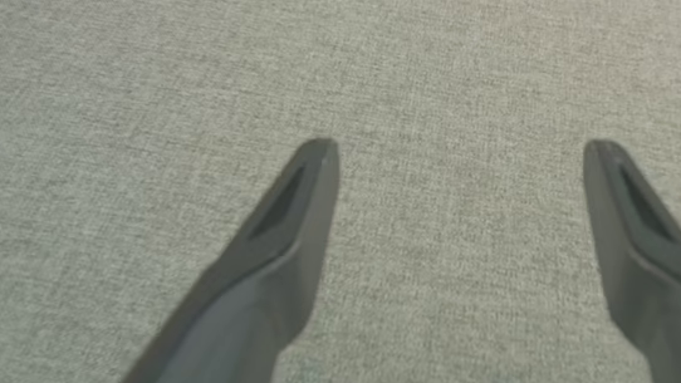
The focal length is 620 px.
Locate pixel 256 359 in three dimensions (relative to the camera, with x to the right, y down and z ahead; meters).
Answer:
(-0.010, 0.020, 0.080)

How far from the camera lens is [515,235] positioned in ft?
0.56

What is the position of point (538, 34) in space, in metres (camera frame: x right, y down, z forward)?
(0.075, -0.060, 0.221)

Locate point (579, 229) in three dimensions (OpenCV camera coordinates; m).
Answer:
(0.069, 0.011, 0.171)

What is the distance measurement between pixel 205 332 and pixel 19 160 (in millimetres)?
140

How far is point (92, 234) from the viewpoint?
0.17 m

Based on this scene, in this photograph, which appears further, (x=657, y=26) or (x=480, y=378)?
(x=657, y=26)

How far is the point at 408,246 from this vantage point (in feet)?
0.56

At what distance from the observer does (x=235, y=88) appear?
0.672ft

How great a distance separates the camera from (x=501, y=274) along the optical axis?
16.4 cm

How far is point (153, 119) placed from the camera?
19.8cm

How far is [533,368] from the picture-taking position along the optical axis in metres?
0.15

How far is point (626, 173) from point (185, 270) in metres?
0.12

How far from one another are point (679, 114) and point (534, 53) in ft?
0.18

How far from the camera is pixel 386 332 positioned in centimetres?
15.8

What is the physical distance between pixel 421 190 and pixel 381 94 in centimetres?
4.0

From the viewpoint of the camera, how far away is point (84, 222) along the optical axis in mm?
177

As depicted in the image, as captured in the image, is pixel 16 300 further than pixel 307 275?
Yes

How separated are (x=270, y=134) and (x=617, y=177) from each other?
0.12 m

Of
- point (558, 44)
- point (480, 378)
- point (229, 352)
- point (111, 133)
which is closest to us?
point (229, 352)

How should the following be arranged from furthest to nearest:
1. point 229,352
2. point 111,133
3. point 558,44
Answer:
point 558,44
point 111,133
point 229,352

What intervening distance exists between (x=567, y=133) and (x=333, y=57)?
0.08 meters

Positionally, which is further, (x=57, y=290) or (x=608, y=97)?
(x=608, y=97)
